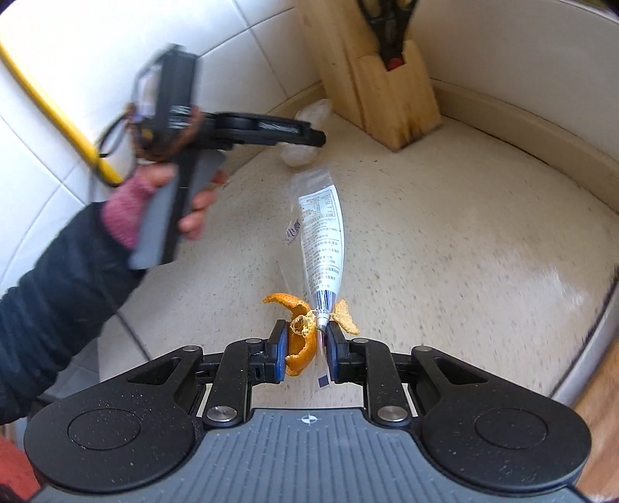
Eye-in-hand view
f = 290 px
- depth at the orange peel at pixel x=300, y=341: 5 inches
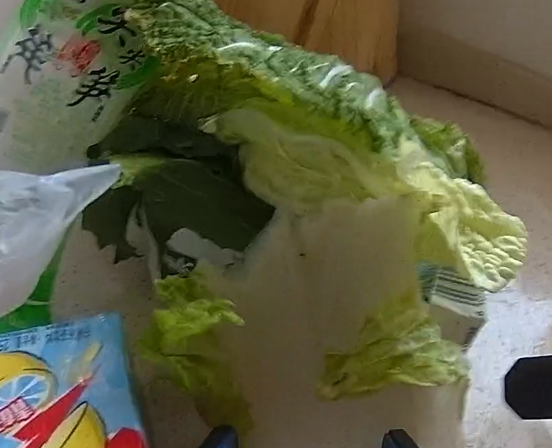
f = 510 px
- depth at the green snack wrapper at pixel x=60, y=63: 8 inches
